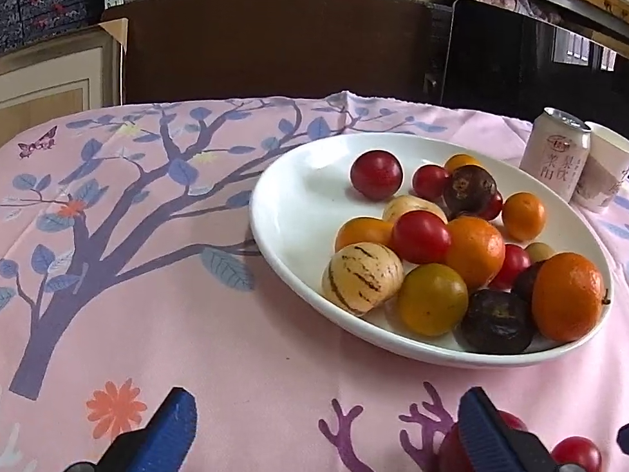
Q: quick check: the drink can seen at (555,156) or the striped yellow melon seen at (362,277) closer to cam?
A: striped yellow melon
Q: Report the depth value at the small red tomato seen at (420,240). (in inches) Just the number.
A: 7.7
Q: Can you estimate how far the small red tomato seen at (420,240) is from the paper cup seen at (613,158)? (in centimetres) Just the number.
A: 28.4
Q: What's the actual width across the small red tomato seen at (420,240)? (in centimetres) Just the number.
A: 3.1
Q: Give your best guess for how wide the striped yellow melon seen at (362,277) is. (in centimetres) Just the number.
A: 3.4
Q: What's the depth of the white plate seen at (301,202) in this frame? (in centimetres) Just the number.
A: 28.4
